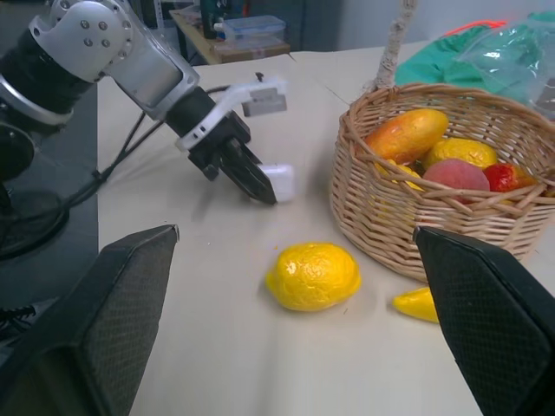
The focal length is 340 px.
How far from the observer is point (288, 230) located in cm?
34.3

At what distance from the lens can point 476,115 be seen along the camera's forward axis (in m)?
0.376

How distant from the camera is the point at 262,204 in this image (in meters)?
0.372

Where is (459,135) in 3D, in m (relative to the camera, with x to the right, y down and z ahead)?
(0.212, -0.081, 0.392)

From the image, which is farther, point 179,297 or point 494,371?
point 179,297

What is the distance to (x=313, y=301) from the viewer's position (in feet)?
0.840

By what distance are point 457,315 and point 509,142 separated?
0.361 metres

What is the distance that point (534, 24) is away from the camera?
586mm

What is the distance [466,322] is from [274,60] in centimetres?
73.7

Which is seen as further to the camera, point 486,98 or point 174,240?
point 486,98

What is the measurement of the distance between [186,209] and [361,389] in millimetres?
237

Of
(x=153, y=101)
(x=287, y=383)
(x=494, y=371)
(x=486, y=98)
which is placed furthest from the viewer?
(x=486, y=98)

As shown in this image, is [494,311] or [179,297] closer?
[494,311]

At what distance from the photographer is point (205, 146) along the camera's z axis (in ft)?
1.033

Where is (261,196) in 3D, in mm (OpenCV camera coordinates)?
(-12, -11, 348)

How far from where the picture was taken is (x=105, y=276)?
0.211 ft

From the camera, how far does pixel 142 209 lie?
1.209 ft

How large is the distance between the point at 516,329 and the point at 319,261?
7.86 inches

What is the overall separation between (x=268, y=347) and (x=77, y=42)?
0.852 feet

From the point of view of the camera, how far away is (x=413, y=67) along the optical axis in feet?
2.128

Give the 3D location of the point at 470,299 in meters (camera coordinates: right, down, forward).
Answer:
(0.042, 0.020, 0.074)

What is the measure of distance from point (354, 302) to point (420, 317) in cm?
5.1

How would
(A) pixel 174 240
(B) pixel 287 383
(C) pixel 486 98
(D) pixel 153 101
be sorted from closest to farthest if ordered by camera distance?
1. (A) pixel 174 240
2. (B) pixel 287 383
3. (D) pixel 153 101
4. (C) pixel 486 98
